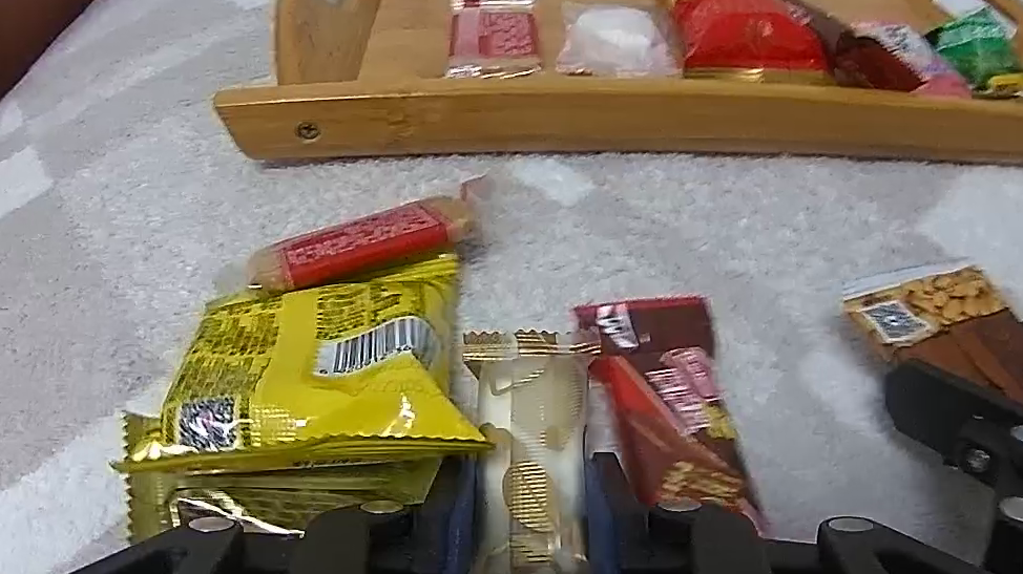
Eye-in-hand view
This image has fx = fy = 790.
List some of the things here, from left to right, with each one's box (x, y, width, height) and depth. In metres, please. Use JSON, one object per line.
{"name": "yellow snack packet", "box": [114, 253, 374, 220], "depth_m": 0.161}
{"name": "red snack bag", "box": [248, 185, 227, 108], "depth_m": 0.222}
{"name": "dark red snack packet", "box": [575, 296, 190, 237], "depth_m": 0.186}
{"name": "green snack packet", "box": [927, 7, 95, 85], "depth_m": 0.296}

